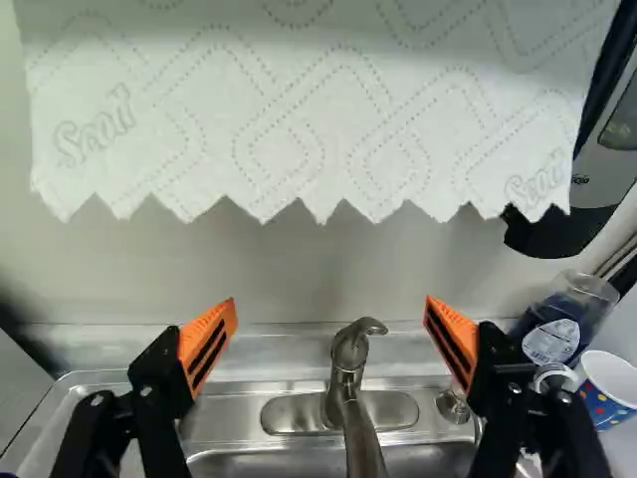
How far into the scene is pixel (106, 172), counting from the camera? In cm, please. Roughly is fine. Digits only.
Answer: 8
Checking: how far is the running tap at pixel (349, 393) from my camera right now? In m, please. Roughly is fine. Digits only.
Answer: 0.29
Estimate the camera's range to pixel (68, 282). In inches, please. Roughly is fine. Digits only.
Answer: 14
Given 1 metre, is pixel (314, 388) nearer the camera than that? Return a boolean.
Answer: True
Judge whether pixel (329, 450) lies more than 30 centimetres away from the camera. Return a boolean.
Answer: True
